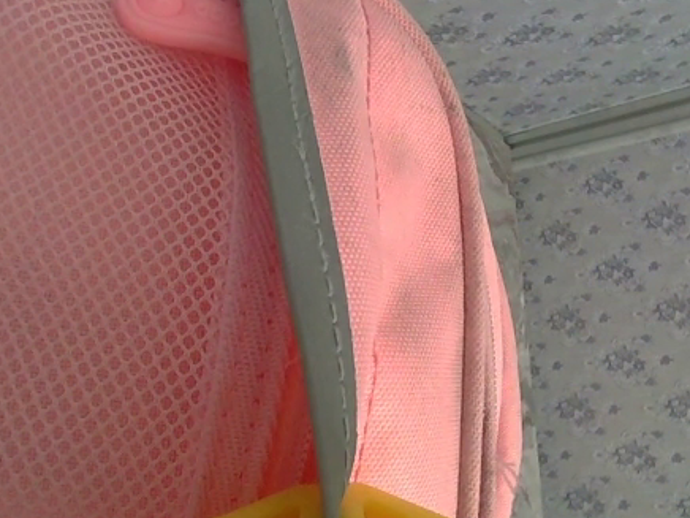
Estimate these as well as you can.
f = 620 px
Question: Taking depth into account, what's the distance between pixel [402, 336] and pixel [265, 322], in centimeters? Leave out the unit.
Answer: 2.9

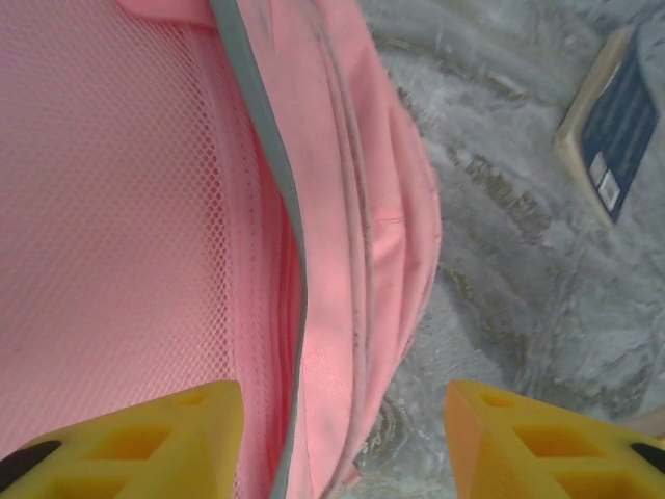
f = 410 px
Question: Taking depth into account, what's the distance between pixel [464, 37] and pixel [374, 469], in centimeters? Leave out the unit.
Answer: 34.0

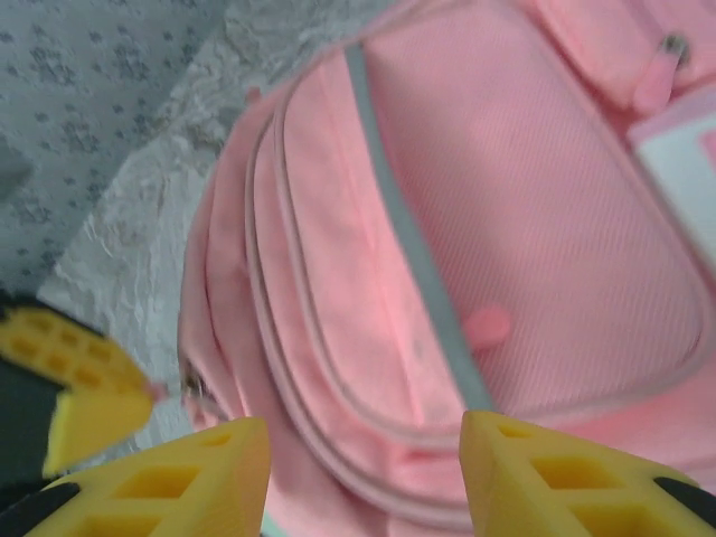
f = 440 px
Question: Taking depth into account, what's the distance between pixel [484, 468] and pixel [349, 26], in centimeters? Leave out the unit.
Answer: 43.4

